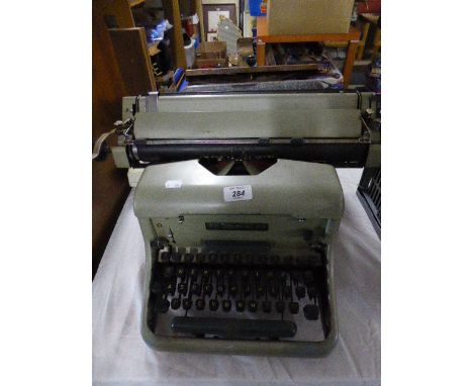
depth reading for the typewriter base (cm): 53.6
measured distance the typewriter keyboard @ (237, 297) to the space bar @ (233, 326) (cm): 6.6
the space bar camera depth (cm): 54.0
